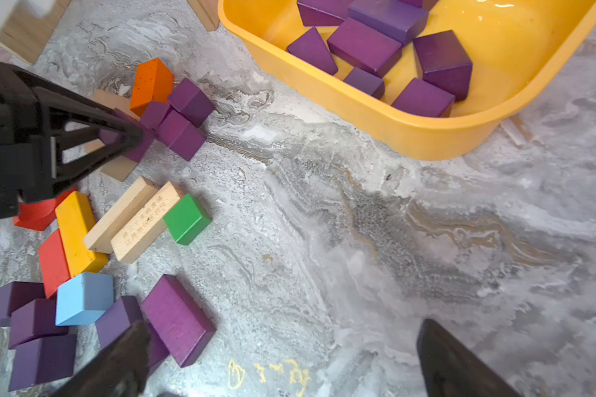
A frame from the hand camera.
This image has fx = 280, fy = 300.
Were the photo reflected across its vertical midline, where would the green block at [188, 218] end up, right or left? Right.
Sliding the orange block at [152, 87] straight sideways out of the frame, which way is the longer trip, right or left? Right.
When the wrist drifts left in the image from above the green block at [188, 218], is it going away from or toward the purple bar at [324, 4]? Away from.
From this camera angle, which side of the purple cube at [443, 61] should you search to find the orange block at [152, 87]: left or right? Left.
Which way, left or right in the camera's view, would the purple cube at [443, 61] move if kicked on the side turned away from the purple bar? Left.
